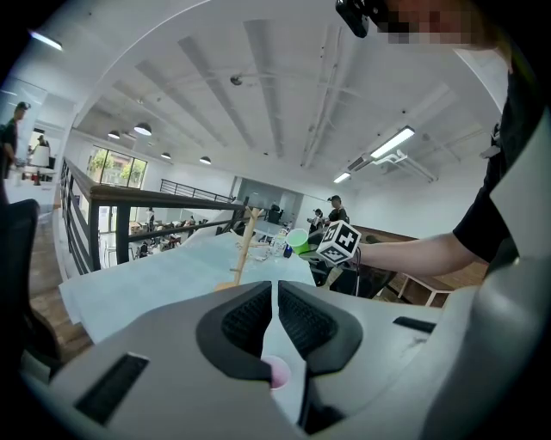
Q1. Is the camera more than 2.2 meters away from point (x=261, y=136)? Format: JSON
A1. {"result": true}

Q2. Estimate depth: point (x=362, y=111). (Unit: m) Format: JSON
A2. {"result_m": 1.97}

Q3. am i right that point (x=222, y=147) is further from camera than point (x=369, y=297)
Format: JSON
A3. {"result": true}

Q4. Do you think point (x=295, y=123) or point (x=281, y=130) is closer to the camera? Format: JSON
A4. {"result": "point (x=295, y=123)"}

Q5. how far point (x=369, y=297) from point (x=281, y=130)
(Unit: m) Format: JSON
A5. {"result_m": 4.85}

Q6. Give the depth of point (x=241, y=186) relative to the camera. (Unit: m) Format: JSON
A6. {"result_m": 5.93}

